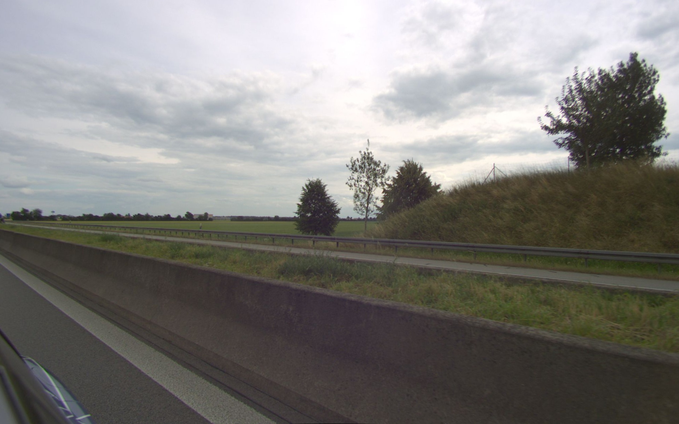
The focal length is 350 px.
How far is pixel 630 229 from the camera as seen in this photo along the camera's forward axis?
1605 centimetres

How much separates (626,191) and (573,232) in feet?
13.3

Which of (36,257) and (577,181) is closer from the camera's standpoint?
(36,257)

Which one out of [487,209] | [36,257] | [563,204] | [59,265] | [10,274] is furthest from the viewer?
[487,209]

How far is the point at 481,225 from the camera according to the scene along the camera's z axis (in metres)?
20.3

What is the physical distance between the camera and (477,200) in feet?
71.6

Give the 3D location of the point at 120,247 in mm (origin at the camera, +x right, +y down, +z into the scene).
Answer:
(-4923, 825, 8106)

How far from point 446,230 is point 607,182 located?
873 cm

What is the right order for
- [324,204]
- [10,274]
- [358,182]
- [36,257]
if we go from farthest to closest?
[324,204]
[358,182]
[36,257]
[10,274]

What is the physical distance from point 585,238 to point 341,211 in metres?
24.1

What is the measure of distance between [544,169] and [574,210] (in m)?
4.93

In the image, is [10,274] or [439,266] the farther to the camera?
[439,266]

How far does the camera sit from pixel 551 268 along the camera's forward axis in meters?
12.8

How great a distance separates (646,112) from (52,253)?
28436 mm

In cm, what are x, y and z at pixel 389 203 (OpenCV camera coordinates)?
(555, -70, 3516)

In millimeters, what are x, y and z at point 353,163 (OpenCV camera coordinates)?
(1521, -3619, 27992)

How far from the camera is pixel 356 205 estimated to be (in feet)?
93.0

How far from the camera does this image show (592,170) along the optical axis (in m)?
20.2

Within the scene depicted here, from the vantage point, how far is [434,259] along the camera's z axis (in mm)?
15814

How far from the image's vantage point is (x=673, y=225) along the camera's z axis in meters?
14.9

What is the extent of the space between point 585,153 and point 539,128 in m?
5.42

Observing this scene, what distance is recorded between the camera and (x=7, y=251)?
13971mm

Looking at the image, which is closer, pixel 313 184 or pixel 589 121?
pixel 589 121
